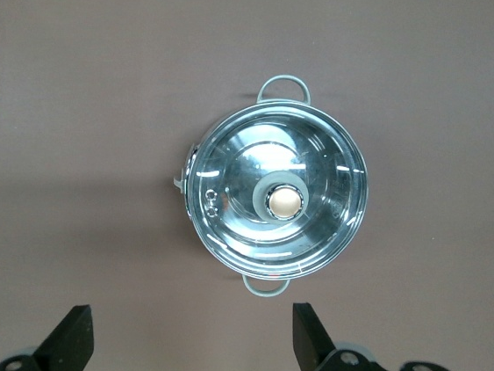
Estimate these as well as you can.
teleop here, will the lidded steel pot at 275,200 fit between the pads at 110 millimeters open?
no
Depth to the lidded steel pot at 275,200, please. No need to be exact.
40 centimeters
